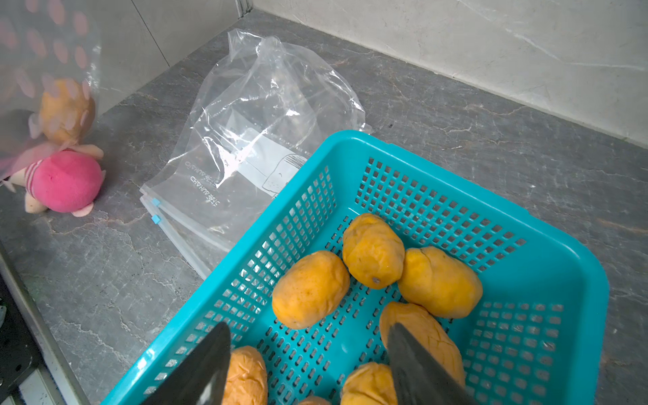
**Of the point at (335, 366) and the point at (499, 154), is the latter farther from the camera? (Y/N)**
Y.

**Of the point at (102, 387) and the point at (347, 64), is the latter farther from the camera? (Y/N)**
Y.

**Of the point at (453, 243) and the point at (441, 51), is the latter farther from the camera? (Y/N)**
Y.

**Distance of the point at (521, 352) from the lens?**
18.9 cm.

**Measure the point at (347, 64) to the point at (441, 51), straight line.**
18.7 cm.

**Could you work out the distance between the point at (521, 352) and the point at (499, 154)?**
28.3 cm.

**I want to know how far the point at (335, 366) is from the point at (102, 387).**
26.3 cm.

